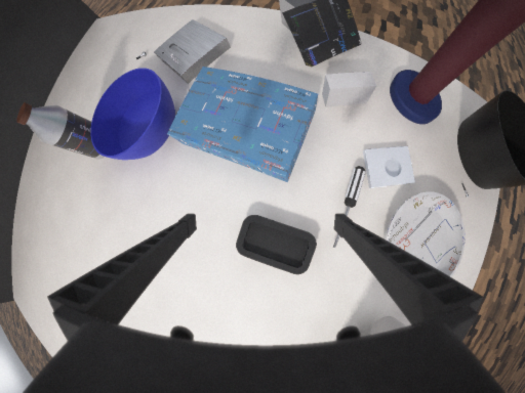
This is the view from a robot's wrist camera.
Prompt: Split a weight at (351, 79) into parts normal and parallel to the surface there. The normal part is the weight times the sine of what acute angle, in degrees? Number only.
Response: 90

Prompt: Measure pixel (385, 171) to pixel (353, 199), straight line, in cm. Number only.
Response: 6

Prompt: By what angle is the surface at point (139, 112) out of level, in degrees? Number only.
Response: 0

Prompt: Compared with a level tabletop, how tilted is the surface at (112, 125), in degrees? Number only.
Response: 75

